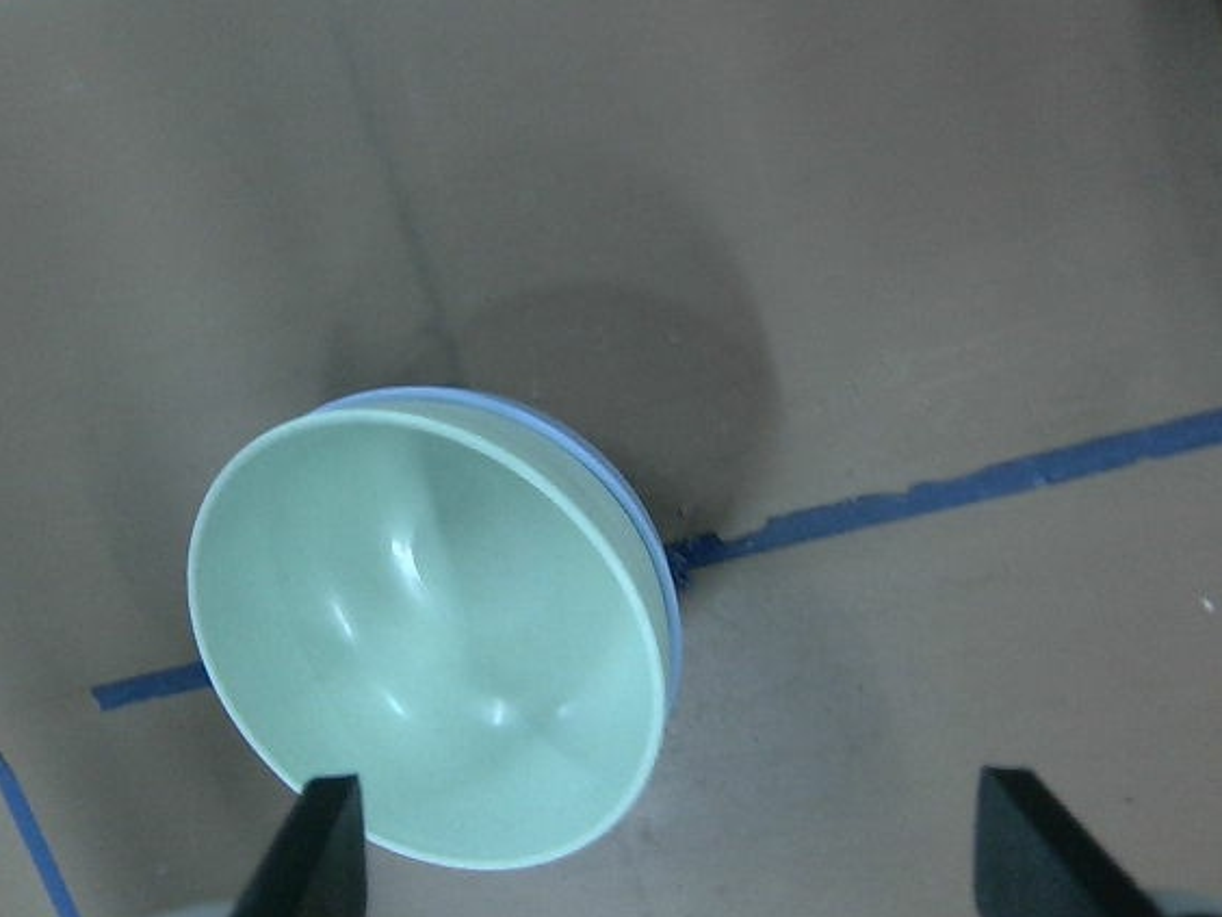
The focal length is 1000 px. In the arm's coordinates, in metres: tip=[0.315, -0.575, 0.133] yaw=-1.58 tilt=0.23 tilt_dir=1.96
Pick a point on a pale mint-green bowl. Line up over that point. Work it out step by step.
Pale mint-green bowl: at (427, 605)
Going straight down, the gripper lands at: (737, 535)
Offset right in the picture ≈ -0.098 m
Offset up in the picture ≈ -0.025 m
Picture right, in the arm's axes = (cos(yaw), sin(yaw)) = (cos(-1.58), sin(-1.58)) = (-0.009, -1.000)
Picture up, in the arm's axes = (-sin(yaw), cos(yaw)) = (1.000, -0.009)
Move = offset right · picture right + offset up · picture up = -0.098 · (-0.009, -1.000) + (-0.025) · (1.000, -0.009) = (-0.024, 0.098) m
Goal = tip + move = (0.315, -0.575) + (-0.024, 0.098) = (0.291, -0.477) m
Length of the move = √((-0.024)² + 0.098²) = 0.101 m
Lined up to begin with (within 0.02 m)? 0.101 ≥ 0.02, so no
